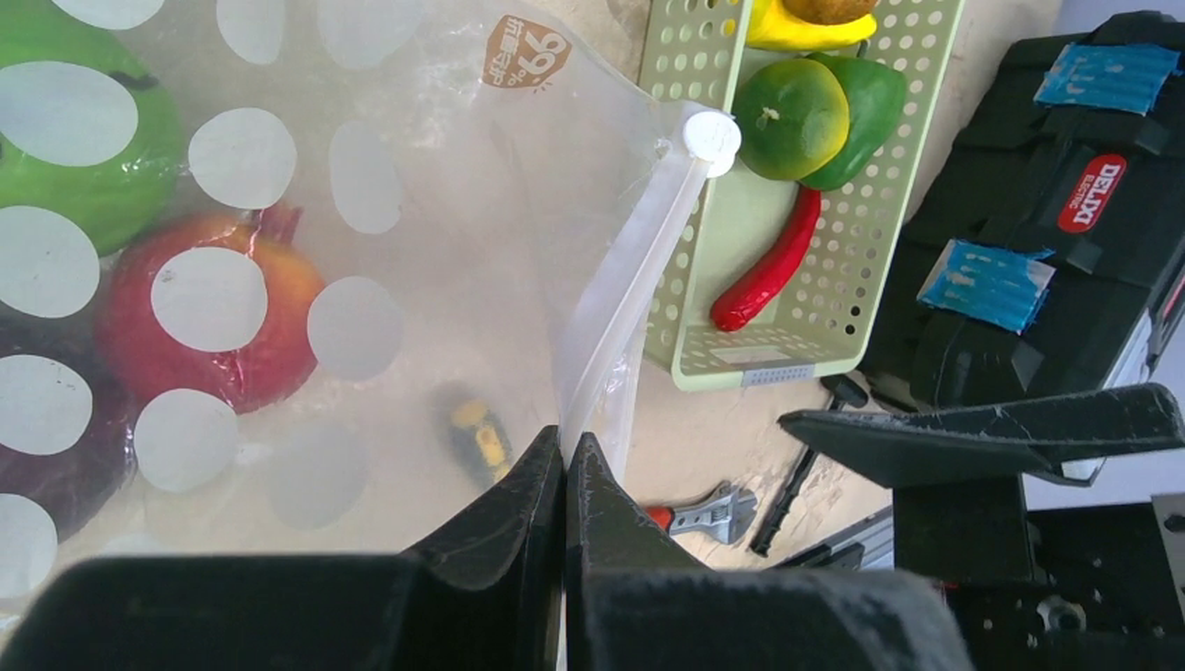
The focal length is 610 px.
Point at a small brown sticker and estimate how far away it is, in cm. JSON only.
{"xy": [528, 49], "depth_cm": 30.6}
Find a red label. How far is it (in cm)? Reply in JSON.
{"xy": [1096, 188], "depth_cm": 50.1}
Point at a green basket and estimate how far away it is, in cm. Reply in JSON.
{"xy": [804, 343], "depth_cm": 47.6}
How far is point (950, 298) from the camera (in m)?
0.511
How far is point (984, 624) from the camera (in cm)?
22.1
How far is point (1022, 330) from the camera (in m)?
0.479
